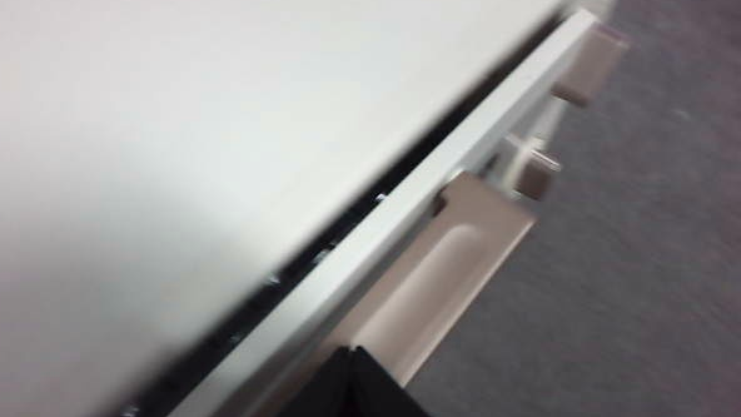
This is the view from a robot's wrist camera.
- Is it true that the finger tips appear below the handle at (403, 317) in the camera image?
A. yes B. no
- A
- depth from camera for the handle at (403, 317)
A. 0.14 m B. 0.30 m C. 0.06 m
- A
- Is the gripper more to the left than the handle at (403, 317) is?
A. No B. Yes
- B
